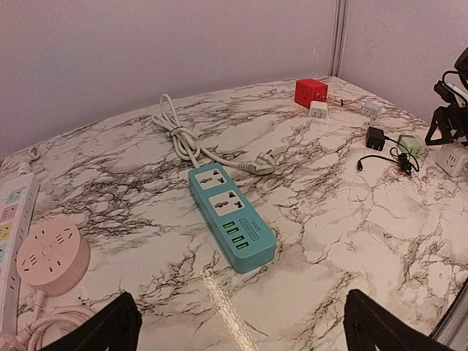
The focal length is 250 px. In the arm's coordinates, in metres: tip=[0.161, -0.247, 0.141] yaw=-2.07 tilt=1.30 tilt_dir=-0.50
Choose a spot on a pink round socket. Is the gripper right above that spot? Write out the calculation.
Pink round socket: at (51, 248)
Spot straight below the gripper: below the image
Gap right in the image ≈ -0.226 m
Gap up in the image ≈ 0.088 m
Image right, in the arm's axes = (cos(yaw), sin(yaw)) = (cos(-2.07), sin(-2.07)) = (-0.479, -0.878)
Image up, in the arm's axes = (-sin(yaw), cos(yaw)) = (0.878, -0.479)
Move = gap right × image right + gap up × image up = -0.226 × (-0.479, -0.878) + 0.088 × (0.878, -0.479) = (0.186, 0.156) m
New position = tip + move = (0.161, -0.247) + (0.186, 0.156) = (0.347, -0.091) m
Length of the move = √(0.186² + 0.156²) = 0.243 m
Lined up (within 0.02 m)? 0.243 ≥ 0.02, so no
